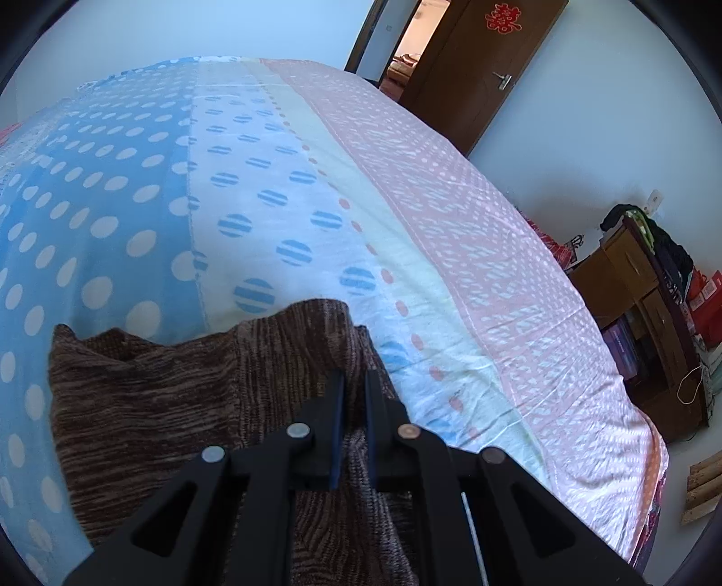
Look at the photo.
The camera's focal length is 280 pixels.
Input: What distance separates the point at x=383, y=481 from the camera? Round it. Write numbers in words.
Output: Six centimetres.
Input: which is nearer, the point at x=361, y=232 or the point at x=539, y=218
Output: The point at x=361, y=232.
Input: Figure out whether the point at x=178, y=165 or the point at x=469, y=484 is nearer the camera.
Output: The point at x=469, y=484.
Input: Work out how far the point at x=311, y=239 is from the camera's viewpoint. Round it. Write numbers in words.
Output: Twenty-four centimetres.
Input: Please determine how far apart the point at x=277, y=347 and the point at x=469, y=484 are. Round it. Write numbers in words.
Output: Twelve centimetres.
Input: Can you estimate how far the point at x=539, y=218 is from the point at x=178, y=165? Round it. Write numbers in words.
Output: Two hundred seven centimetres.
Input: what depth is the point at x=277, y=347 at
Round it. Write numbers in words.
Output: Fifteen centimetres.
Input: I need the actual distance from the point at x=311, y=239 to the point at x=383, y=481, not the on-screen one. Round it. Write numbers in words.
Output: Twenty-one centimetres.
